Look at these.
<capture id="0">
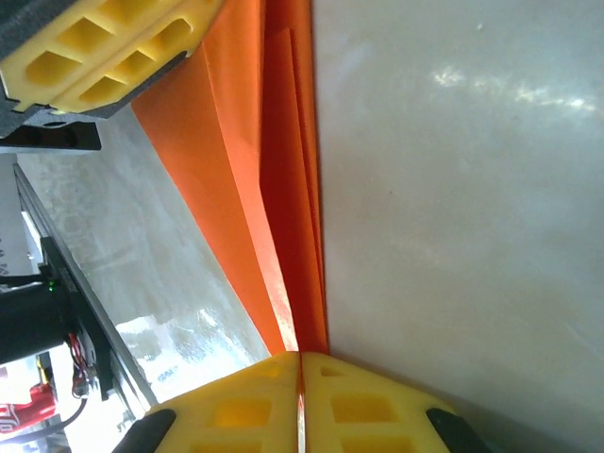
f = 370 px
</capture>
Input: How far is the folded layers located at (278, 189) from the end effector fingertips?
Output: Distance is 5 cm.
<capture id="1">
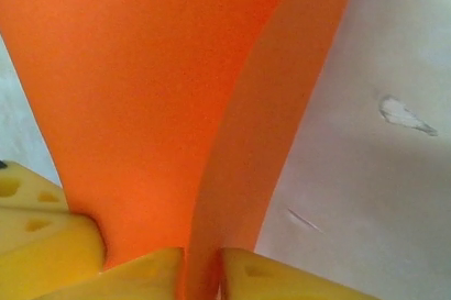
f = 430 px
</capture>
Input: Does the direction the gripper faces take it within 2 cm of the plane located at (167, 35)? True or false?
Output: false
